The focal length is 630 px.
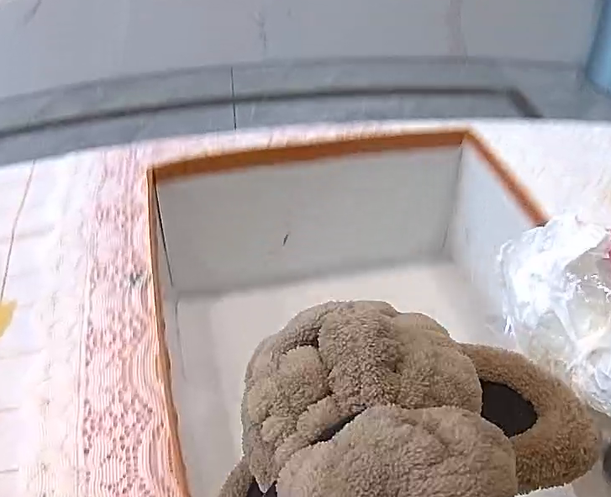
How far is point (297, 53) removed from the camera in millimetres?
1792

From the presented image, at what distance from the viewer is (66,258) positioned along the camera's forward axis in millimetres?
493

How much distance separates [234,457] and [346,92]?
1.408 metres

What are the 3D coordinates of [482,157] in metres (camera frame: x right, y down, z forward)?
(0.114, -0.061, 0.396)

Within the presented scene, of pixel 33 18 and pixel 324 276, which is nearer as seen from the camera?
pixel 324 276

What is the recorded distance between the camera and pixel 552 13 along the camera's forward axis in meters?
1.767

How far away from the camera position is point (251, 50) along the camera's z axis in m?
1.768

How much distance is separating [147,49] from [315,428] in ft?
5.790

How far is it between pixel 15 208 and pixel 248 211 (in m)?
0.273

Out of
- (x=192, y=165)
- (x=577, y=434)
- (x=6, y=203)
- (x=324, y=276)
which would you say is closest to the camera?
(x=577, y=434)

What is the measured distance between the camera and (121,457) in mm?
350

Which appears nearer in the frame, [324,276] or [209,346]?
[209,346]

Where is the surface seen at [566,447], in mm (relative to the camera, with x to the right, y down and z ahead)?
(61, 46, 134)

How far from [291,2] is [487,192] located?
147.2cm

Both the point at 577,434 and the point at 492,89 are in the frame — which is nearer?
the point at 577,434

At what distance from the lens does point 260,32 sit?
68.35 inches

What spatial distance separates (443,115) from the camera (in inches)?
61.44

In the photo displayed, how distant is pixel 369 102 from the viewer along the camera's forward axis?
5.283 feet

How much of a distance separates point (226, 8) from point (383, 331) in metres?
1.710

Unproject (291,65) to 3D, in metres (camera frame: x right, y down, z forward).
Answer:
(-0.051, -0.539, 1.792)

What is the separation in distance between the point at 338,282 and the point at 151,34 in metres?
1.464

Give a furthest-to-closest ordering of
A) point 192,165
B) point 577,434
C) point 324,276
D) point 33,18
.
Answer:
point 33,18 > point 324,276 > point 192,165 > point 577,434

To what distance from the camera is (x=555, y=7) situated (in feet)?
5.750
